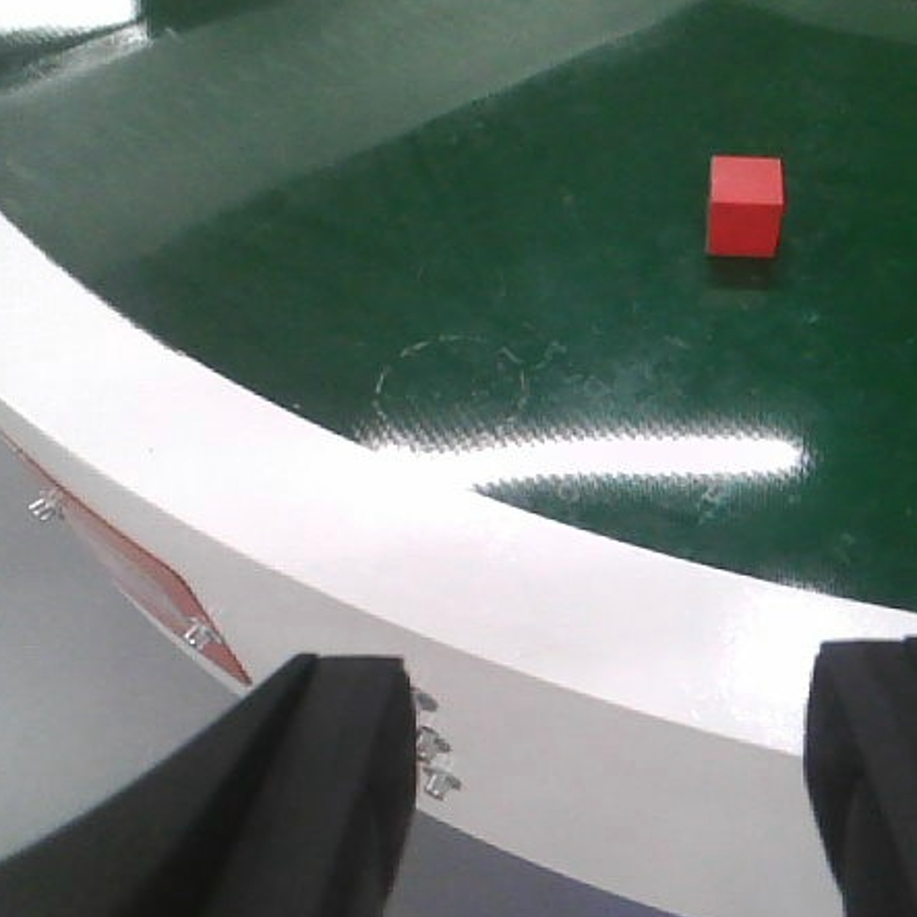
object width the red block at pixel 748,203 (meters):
0.037
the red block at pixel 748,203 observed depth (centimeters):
50.4
